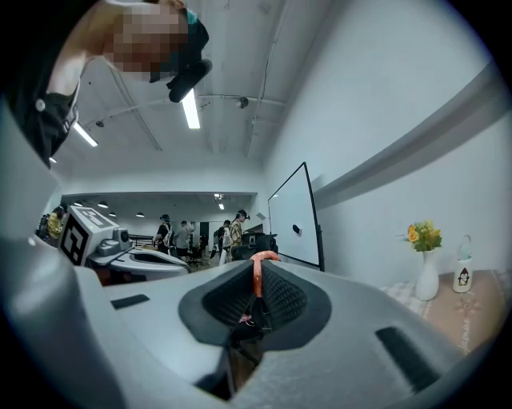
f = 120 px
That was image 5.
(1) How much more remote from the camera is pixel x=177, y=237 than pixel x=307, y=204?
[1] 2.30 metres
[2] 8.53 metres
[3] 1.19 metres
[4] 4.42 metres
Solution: 1
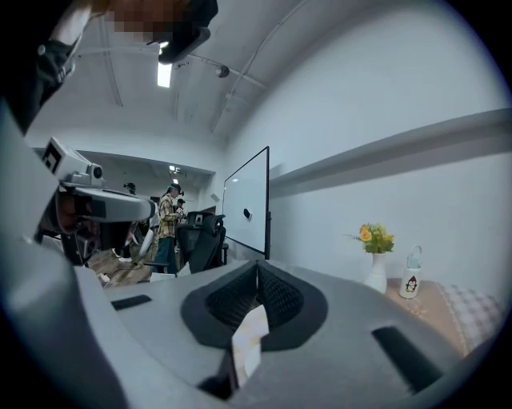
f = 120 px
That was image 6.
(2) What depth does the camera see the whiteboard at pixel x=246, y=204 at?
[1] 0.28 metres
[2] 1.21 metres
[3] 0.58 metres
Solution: 2
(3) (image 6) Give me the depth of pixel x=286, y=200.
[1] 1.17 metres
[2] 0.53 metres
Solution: 1
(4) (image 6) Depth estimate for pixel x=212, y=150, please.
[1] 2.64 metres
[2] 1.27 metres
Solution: 1
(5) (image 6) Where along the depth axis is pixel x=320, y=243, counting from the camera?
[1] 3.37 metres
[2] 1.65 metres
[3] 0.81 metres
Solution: 3
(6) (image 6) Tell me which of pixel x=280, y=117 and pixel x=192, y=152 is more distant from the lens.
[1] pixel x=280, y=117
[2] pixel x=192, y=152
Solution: 2
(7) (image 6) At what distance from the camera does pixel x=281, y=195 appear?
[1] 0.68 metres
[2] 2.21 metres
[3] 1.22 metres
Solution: 3
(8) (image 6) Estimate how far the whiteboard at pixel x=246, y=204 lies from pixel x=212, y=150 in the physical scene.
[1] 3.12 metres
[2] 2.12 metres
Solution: 2
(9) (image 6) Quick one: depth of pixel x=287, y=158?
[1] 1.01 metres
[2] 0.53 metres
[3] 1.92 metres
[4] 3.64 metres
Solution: 1
